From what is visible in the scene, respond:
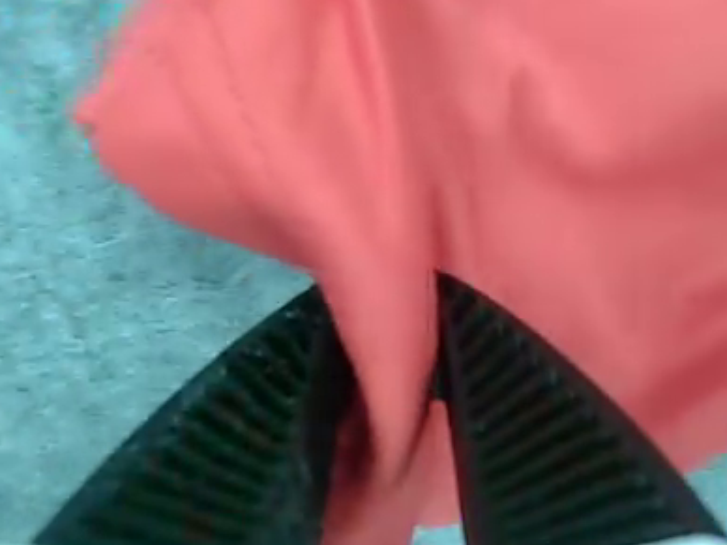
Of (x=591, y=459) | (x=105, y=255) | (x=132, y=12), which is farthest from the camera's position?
(x=105, y=255)

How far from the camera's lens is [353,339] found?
0.421 feet

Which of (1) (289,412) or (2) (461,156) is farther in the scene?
(2) (461,156)

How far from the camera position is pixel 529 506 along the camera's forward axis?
0.090m

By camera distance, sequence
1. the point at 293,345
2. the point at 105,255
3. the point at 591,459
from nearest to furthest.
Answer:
the point at 591,459
the point at 293,345
the point at 105,255

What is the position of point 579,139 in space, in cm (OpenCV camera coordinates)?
(4.2, -2.6, 16.1)

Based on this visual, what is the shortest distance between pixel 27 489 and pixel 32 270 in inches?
2.15

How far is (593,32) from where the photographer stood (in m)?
0.153

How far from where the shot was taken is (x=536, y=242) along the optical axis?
0.170 meters

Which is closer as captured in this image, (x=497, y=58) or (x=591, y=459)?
(x=591, y=459)

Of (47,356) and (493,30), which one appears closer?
(493,30)

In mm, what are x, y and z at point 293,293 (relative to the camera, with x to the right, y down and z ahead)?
(-15, 4, 180)

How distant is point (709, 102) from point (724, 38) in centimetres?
1.2

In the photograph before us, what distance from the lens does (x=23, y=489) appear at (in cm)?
19.6

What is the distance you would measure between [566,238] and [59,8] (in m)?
0.104

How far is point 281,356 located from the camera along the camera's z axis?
114 millimetres

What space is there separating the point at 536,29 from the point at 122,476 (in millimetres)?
105

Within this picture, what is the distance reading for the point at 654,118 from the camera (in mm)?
159

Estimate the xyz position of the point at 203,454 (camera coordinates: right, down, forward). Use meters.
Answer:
(-0.018, 0.020, 0.098)

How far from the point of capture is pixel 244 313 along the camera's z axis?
0.597 feet

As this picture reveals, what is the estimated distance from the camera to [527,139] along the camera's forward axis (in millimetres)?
161

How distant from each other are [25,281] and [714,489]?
0.585ft
